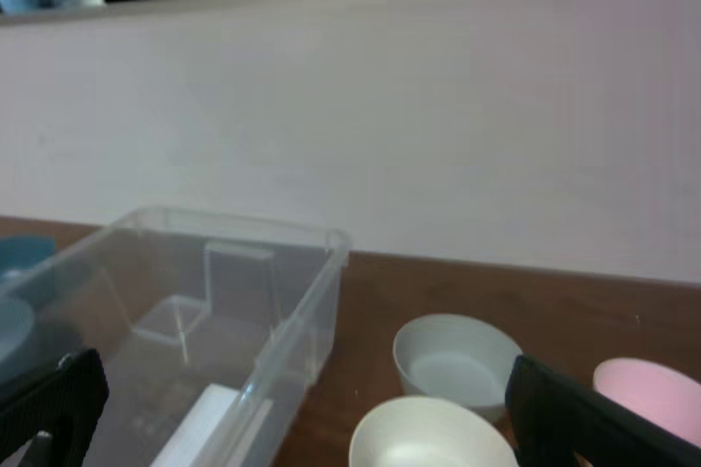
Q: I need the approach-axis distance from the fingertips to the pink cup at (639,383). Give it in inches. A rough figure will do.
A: 7 inches
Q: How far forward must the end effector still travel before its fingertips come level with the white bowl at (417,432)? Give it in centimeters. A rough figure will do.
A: 17 centimeters
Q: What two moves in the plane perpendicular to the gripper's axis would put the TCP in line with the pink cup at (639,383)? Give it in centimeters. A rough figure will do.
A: 26 centimeters to the right and 17 centimeters down
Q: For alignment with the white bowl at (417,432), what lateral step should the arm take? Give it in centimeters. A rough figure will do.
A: 9 centimeters to the right
